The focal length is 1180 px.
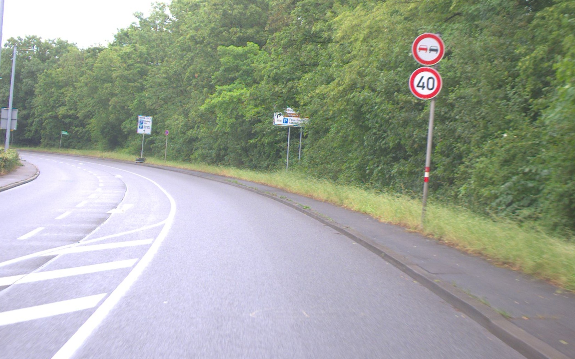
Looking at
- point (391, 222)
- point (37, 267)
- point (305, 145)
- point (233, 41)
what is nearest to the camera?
point (37, 267)

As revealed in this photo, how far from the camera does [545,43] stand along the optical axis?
2603cm

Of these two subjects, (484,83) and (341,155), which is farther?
(341,155)

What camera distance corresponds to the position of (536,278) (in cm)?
1382

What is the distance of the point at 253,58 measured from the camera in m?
69.5

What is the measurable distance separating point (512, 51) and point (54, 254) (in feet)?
44.4

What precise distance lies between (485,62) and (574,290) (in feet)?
39.9

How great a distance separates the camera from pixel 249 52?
6919 centimetres

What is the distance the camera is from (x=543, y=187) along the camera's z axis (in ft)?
72.2

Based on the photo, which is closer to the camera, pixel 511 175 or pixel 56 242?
pixel 56 242

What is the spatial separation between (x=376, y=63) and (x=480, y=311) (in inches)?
1014

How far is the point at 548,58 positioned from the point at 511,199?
3.78m

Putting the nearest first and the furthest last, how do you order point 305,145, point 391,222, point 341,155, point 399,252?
point 399,252
point 391,222
point 341,155
point 305,145

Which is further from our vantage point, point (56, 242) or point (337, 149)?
point (337, 149)

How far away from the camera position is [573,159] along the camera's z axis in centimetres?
1902

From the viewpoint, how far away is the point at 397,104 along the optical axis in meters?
32.2

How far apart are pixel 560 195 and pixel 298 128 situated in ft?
137

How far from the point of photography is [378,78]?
32.9 meters

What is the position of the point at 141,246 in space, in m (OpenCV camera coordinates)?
(-2.36, 1.07, 19.06)

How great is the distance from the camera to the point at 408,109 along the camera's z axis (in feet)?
115

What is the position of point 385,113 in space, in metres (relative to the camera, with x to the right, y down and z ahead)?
(3.02, -2.02, 36.57)

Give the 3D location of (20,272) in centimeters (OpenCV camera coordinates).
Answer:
(-332, 114, 1471)

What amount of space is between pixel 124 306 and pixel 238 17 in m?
64.9
